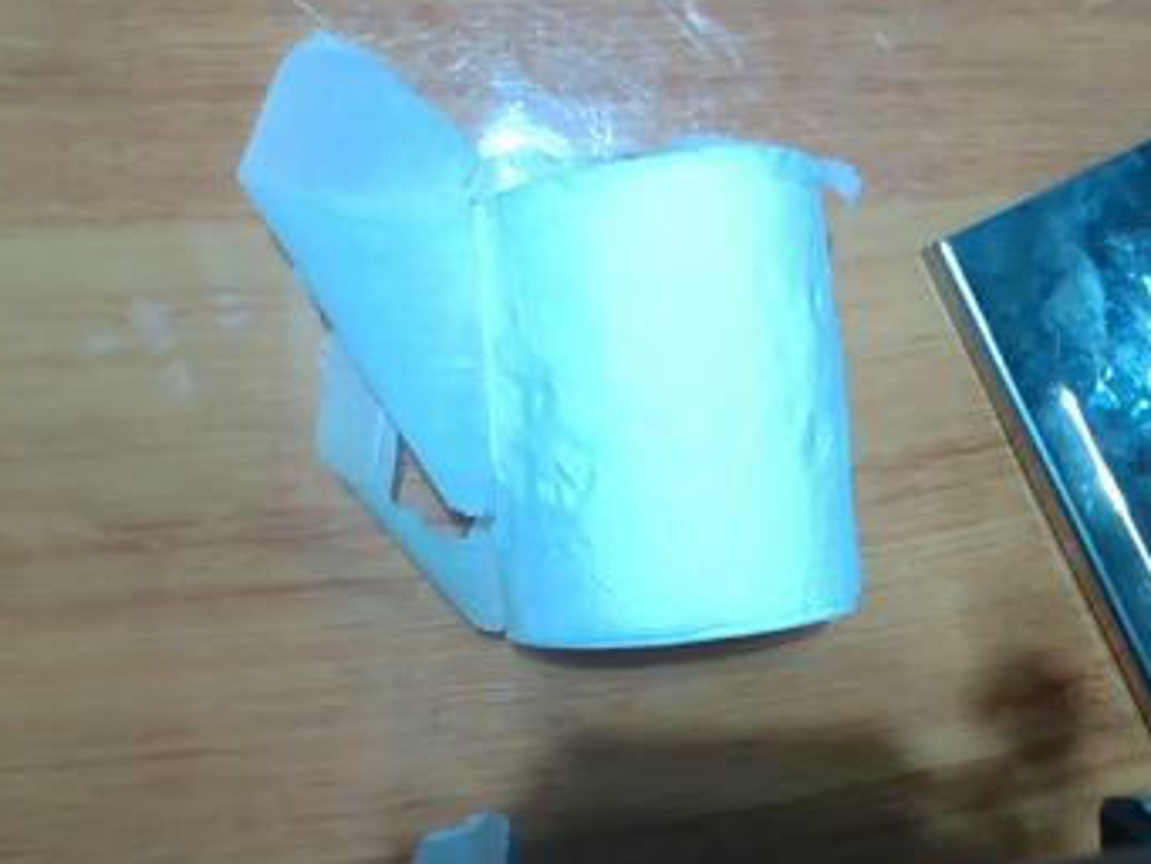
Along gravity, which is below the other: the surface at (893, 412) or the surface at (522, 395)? The surface at (893, 412)
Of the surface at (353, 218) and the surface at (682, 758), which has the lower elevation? The surface at (682, 758)
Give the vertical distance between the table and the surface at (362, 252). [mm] 58 millimetres
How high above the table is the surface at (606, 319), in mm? 83 millimetres
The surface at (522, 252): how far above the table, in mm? 73 millimetres
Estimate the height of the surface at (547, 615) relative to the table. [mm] 72 millimetres
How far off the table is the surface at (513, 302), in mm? 70 millimetres
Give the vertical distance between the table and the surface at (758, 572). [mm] 88 millimetres
